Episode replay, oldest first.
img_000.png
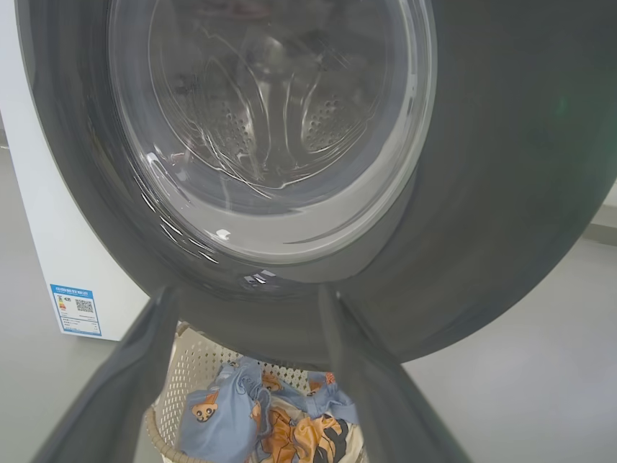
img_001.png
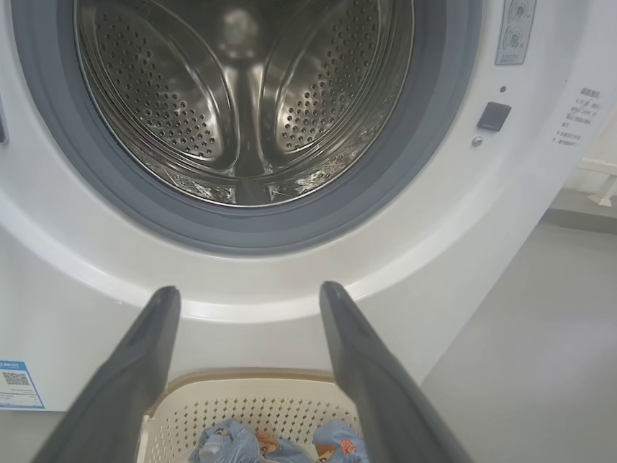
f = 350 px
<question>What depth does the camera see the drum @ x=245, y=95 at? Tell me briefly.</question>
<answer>23.8 inches, roughly.</answer>
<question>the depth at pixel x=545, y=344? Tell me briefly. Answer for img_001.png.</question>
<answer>33.7 inches, roughly.</answer>
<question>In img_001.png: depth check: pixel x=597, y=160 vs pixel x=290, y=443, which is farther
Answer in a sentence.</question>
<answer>That would be pixel x=597, y=160.</answer>
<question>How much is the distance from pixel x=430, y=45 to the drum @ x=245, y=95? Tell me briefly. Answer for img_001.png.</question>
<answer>Approximately 14.9 inches.</answer>
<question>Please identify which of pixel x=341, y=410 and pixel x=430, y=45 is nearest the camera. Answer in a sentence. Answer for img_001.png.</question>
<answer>The closer one is pixel x=430, y=45.</answer>
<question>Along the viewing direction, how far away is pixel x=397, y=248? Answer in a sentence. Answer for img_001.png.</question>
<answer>I'd say 15.2 inches.</answer>
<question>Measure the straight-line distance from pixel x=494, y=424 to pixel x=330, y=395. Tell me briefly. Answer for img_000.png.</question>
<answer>Approximately 14.3 inches.</answer>
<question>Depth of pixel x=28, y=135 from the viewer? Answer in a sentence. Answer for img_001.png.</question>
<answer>The camera is 9.9 inches from pixel x=28, y=135.</answer>
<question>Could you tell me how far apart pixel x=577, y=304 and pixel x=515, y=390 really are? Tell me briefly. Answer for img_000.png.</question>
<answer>About 19.3 inches apart.</answer>
